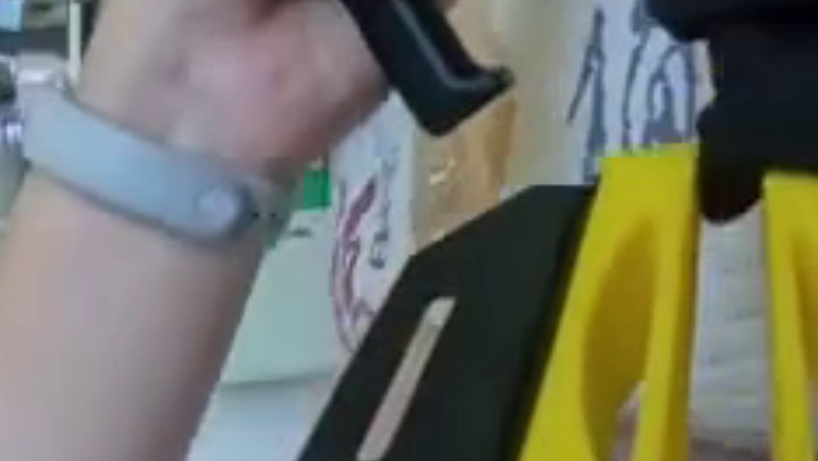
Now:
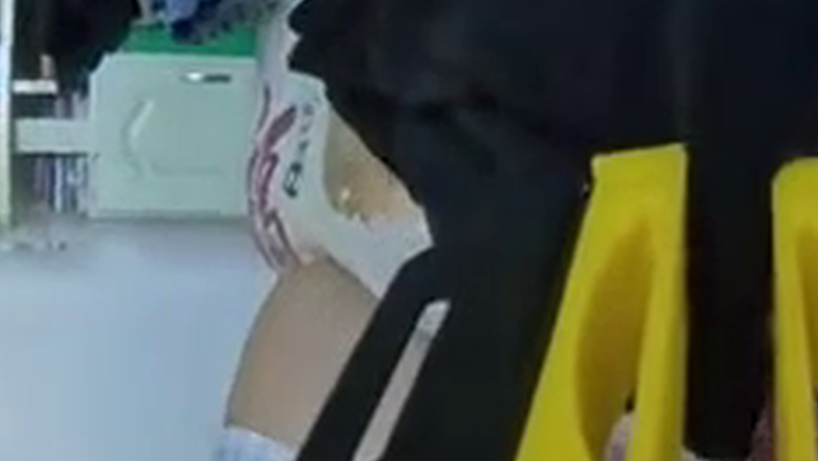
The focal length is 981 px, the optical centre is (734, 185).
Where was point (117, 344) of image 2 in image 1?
out of view
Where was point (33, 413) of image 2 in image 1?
out of view
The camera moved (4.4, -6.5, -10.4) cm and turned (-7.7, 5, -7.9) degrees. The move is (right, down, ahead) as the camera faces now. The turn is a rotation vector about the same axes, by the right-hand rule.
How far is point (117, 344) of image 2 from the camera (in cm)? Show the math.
In image 1: out of view, so can't triangulate
Estimated depth: about 251.1 cm
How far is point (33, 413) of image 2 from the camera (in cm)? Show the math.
In image 1: out of view, so can't triangulate
Estimated depth: about 237.2 cm
